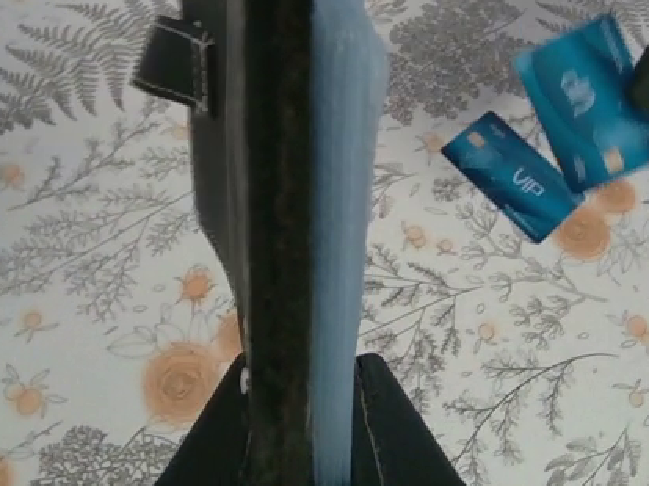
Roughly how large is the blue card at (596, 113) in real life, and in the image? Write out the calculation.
Actual size ≈ 7.6 cm
Endpoints: (562, 36), (623, 174)
Size in the image = √((623 - 562)² + (174 - 36)²) = 151 px
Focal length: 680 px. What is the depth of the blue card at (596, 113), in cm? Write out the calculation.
Distance = focal length × actual size / size in the image = 680 × 7.6 / 151 = 34.2 cm
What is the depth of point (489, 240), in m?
0.417
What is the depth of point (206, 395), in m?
0.356
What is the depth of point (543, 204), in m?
0.434
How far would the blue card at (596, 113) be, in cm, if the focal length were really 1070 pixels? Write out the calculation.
Distance = focal length × actual size / size in the image = 1070 × 7.6 / 151 = 53.9 cm
